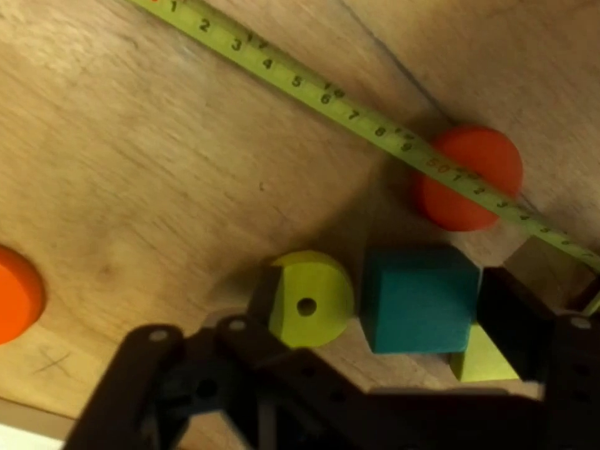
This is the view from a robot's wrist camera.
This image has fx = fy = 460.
From the viewpoint of this photo, the surface at (359, 93) is 150 mm away.
The depth of the green cube @ (422, 307) is 153 mm.
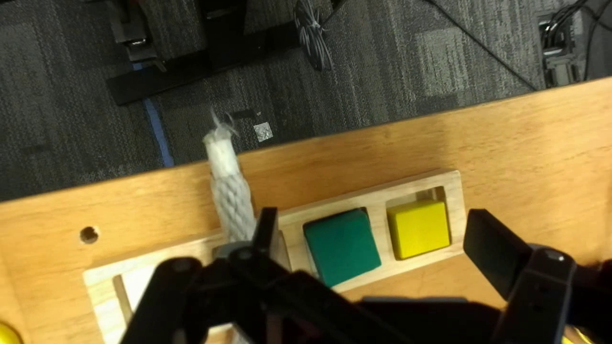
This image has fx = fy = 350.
From the viewpoint of this photo, the surface at (151, 211) is 186 mm away.
The depth of the wooden tray @ (454, 210) is 214 mm.
